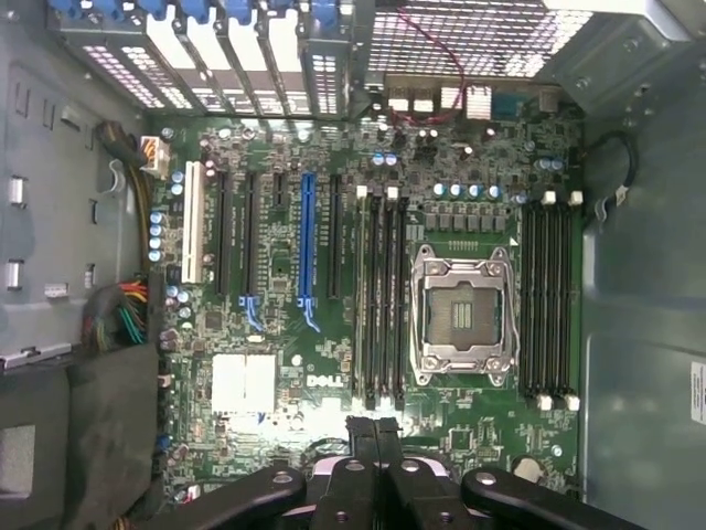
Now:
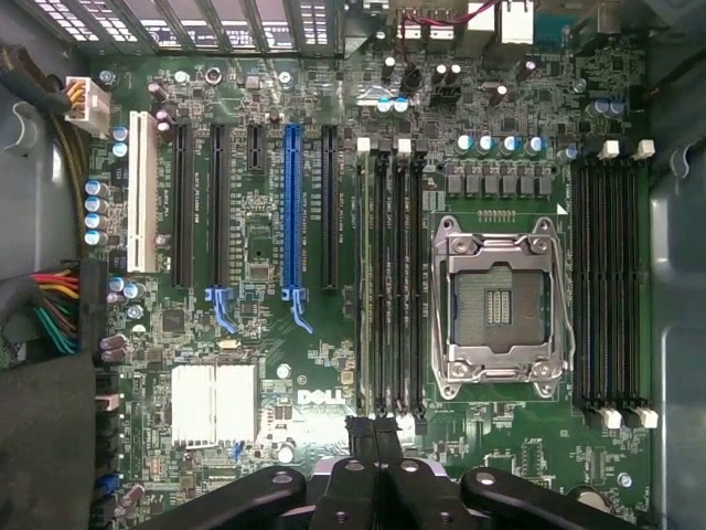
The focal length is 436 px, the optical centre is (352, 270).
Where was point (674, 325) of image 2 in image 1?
[596, 333]
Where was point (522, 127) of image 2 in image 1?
[484, 177]
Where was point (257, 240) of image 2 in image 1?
[279, 260]
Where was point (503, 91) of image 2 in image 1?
[469, 151]
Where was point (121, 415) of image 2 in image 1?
[172, 391]
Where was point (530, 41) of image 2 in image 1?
[488, 117]
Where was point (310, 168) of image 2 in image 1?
[321, 205]
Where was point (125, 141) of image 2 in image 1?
[181, 183]
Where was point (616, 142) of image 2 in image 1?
[553, 193]
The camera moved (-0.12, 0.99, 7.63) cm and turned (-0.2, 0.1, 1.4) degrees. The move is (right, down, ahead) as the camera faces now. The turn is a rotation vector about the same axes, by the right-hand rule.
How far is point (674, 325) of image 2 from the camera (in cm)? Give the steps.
Match in image 1: (596, 333)
Lens distortion: small
With the camera's turn undone = (596, 333) rotated by (0.2, -0.1, -1.4) degrees = (596, 325)
Disparity in x = 596 - 674 = -78 px
Pixels from centre = 596 - 352 = 244 px
Depth = (focal length · move right - pixels from centre · move ahead) / disparity = (436 · (-0.12) - 244 · 7.63) / (-78) = (-52.32 - 1861.72) / (-78) = -1914.04 / (-78) = 24.5 cm
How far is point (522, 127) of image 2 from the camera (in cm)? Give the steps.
Match in image 1: (484, 177)
Lens distortion: small
With the camera's turn undone = (484, 177) rotated by (0.2, -0.1, -1.4) degrees = (481, 172)
Disparity in y = 172 - 127 = 45 px
Pixels from centre = 172 - 270 = -98 px
Depth = (focal length · move down - pixels from centre · move ahead) / disparity = (436 · 0.99 - (-98) · 7.63) / 45 = (431.64 - (-747.74)) / 45 = 1179.38 / 45 = 26.2 cm
